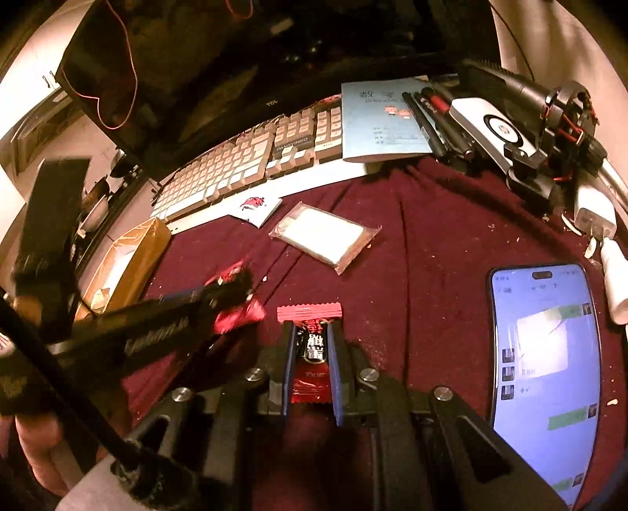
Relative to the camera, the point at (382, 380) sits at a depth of 3.0 inches.
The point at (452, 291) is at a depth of 4.7 inches.
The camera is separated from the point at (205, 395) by 2.7 inches.
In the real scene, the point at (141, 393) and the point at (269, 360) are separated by 7.6 inches, point to point.
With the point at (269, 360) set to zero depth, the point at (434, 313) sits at 1.1 inches.
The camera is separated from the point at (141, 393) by 6.7 inches.
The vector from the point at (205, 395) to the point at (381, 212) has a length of 6.5 inches.
